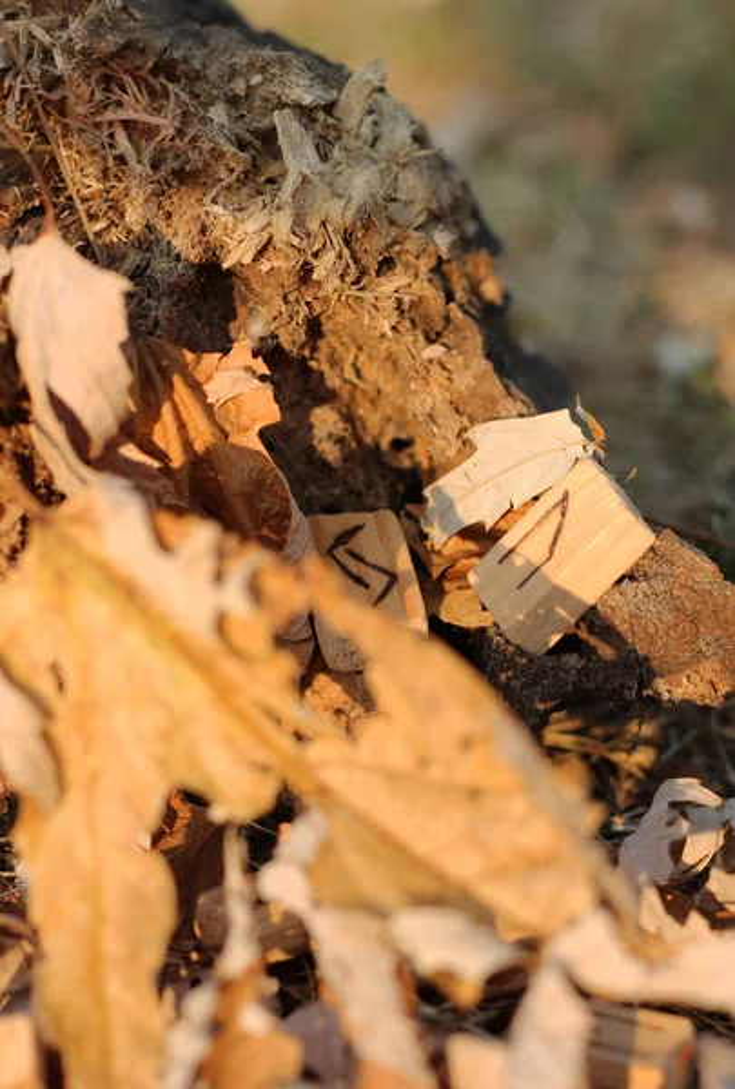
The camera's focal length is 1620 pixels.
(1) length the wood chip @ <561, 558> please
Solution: 2.9 centimeters
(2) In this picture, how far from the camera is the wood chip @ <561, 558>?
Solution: 25.6 centimeters
